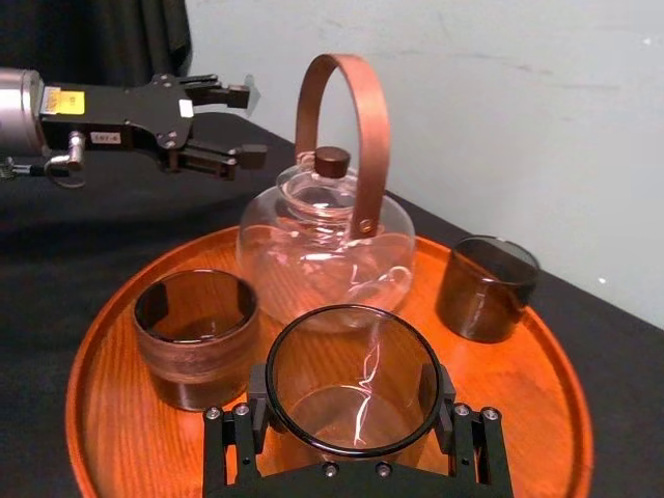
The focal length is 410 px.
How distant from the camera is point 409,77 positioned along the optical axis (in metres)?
0.484

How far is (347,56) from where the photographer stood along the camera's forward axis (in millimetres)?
252

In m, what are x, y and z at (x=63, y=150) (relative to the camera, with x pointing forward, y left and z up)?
(0.288, 0.192, 0.074)

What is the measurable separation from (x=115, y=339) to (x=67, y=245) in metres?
0.159

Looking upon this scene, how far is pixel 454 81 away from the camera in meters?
0.442

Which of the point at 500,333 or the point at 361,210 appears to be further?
the point at 500,333

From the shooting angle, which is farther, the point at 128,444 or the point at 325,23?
the point at 325,23

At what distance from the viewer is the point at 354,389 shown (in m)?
0.201

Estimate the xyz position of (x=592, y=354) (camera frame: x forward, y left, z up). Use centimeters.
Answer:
(31.7, -20.3, -7.8)

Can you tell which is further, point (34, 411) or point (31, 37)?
point (31, 37)

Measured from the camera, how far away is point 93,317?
12.14 inches

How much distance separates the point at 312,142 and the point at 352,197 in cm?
8.2

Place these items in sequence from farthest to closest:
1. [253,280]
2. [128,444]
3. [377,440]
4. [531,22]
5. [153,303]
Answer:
[531,22] → [253,280] → [153,303] → [128,444] → [377,440]

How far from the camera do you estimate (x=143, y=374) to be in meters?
0.263

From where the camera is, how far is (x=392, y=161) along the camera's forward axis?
543 mm

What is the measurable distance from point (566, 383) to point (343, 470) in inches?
8.58

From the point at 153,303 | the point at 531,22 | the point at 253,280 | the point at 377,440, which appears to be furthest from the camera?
the point at 531,22

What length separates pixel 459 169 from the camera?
1.543ft

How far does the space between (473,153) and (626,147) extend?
14.5 centimetres

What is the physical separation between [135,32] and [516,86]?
0.759 meters

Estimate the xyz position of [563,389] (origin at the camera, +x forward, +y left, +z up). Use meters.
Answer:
(0.276, -0.156, -0.091)

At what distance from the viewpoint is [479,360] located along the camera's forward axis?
29.8 centimetres

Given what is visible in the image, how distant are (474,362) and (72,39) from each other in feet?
3.139
